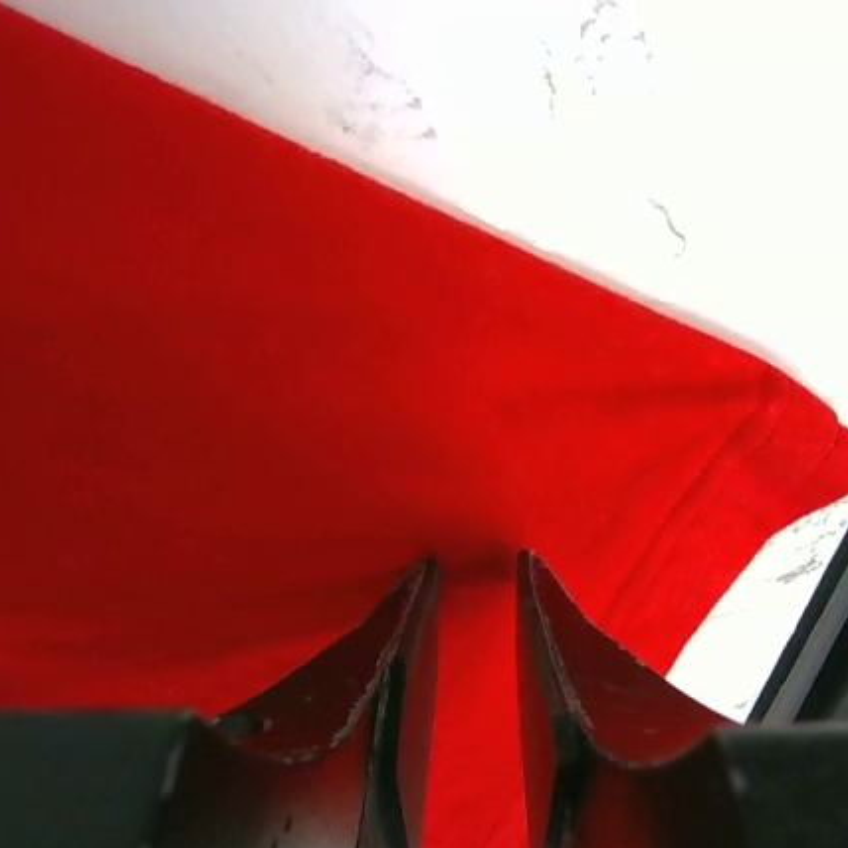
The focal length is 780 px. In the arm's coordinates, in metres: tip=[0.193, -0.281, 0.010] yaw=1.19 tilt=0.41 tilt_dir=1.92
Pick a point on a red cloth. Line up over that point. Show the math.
Red cloth: pixel (177, 381)
Where the gripper would land: (471, 574)
Gap right in the image ≈ -0.043 m
Gap up in the image ≈ 0.050 m
Image right, in the arm's axes = (cos(yaw), sin(yaw)) = (cos(1.19), sin(1.19)) = (0.372, 0.928)
Image up, in the arm's axes = (-sin(yaw), cos(yaw)) = (-0.928, 0.372)
Move = gap right · image right + gap up · image up = -0.043 · (0.372, 0.928) + 0.050 · (-0.928, 0.372) = (-0.062, -0.021) m
Target = tip + move = (0.193, -0.281) + (-0.062, -0.021) = (0.131, -0.302) m
Length of the move = √((-0.062)² + (-0.021)²) = 0.065 m
Lined up before moving (within 0.02 m)? 0.065 ≥ 0.02, so no
